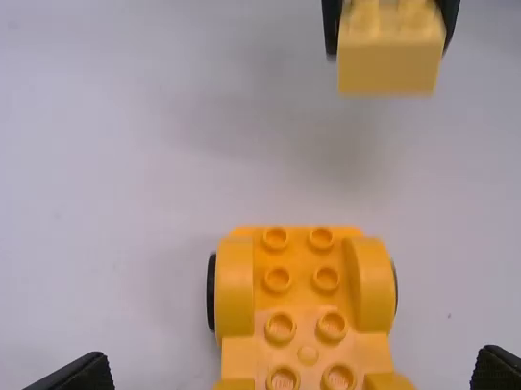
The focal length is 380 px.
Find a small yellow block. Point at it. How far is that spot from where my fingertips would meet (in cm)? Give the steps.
Where the fingertips would meet: at (292, 370), depth: about 9.5 cm
Small yellow block: at (390, 42), depth: about 11.7 cm
Forward = object depth - fingertip depth = 11.7 - 9.5 = 2.2 cm
Right of the fingertips: about 3.1 cm
Down from the fingertips: about -9.5 cm
Distance = sqrt(forward^2 + right^2 + down^2) = sqrt(2.2^2 + 3.1^2 + (-9.5)^2) = 10.2 cm
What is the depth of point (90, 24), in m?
0.244
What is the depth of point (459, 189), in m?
0.188
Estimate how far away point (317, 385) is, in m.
0.107
